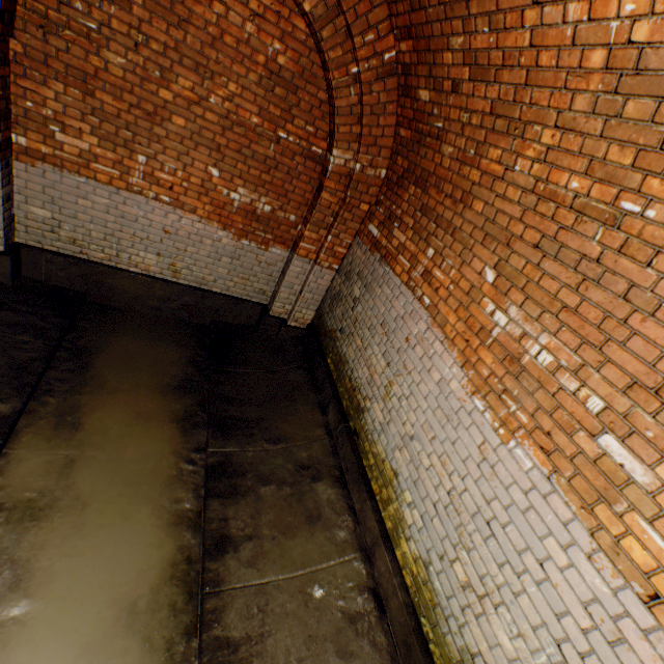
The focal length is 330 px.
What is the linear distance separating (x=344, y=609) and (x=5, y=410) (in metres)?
3.40

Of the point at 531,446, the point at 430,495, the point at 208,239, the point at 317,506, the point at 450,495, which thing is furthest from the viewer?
the point at 208,239

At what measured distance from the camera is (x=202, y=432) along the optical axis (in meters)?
3.80

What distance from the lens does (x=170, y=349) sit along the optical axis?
4.57 m

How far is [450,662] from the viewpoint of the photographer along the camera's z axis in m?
2.27

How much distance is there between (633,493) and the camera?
1609mm

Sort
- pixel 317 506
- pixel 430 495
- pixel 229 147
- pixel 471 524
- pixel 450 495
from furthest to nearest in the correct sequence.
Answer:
pixel 229 147 > pixel 317 506 > pixel 430 495 > pixel 450 495 > pixel 471 524

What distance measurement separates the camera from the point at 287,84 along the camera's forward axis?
12.3 feet

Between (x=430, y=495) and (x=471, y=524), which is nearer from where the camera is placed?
(x=471, y=524)

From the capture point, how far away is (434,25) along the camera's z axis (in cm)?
267

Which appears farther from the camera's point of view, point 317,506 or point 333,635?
point 317,506

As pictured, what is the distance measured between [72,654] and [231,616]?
3.27ft

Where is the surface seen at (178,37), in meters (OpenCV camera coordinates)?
(-1.52, -2.92, 3.30)

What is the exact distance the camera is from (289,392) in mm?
4473

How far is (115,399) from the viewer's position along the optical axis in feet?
11.9

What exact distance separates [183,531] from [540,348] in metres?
3.24

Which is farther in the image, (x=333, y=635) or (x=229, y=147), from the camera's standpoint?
(x=229, y=147)

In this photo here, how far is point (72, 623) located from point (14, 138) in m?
4.43

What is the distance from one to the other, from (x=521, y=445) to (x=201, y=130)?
4.41 m

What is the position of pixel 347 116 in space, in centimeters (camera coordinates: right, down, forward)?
(17, -247, 381)

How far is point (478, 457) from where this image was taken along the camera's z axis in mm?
2385

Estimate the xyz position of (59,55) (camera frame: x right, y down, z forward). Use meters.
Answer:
(-2.60, -2.64, 3.17)

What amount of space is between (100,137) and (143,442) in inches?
130
